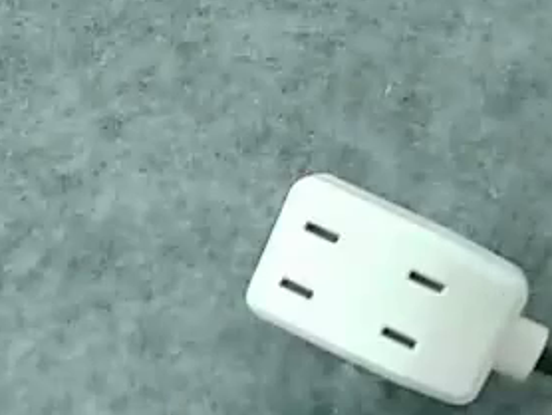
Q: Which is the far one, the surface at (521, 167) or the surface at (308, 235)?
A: surface at (521, 167)
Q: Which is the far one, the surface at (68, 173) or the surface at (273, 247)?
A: surface at (68, 173)
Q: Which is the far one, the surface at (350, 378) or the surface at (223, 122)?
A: surface at (223, 122)
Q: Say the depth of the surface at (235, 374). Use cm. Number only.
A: 18.4
